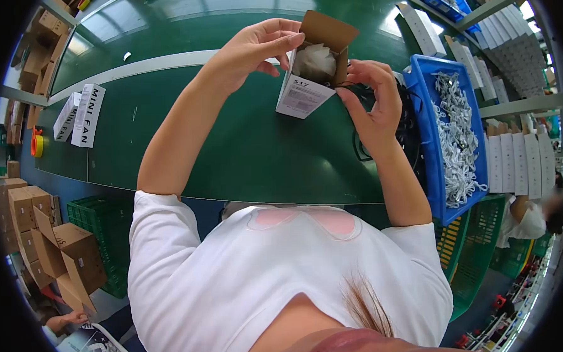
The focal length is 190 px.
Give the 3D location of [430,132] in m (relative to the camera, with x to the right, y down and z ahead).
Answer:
(0.349, -0.096, 0.343)

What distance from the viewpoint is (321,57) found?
0.636 feet

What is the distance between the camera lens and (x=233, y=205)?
55.6 cm

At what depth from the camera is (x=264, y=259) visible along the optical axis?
0.21m

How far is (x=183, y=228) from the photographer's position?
0.796 ft

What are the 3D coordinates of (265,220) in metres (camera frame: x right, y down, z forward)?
(-0.022, 0.060, 0.257)

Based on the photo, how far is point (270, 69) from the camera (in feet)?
0.80

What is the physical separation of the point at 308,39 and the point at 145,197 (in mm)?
314

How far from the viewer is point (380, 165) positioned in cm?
27.2

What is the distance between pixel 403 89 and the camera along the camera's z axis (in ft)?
1.27

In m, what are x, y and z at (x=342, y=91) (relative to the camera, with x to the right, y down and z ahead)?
(0.071, -0.098, 0.202)

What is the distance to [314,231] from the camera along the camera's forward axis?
242mm

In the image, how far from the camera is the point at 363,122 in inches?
8.53
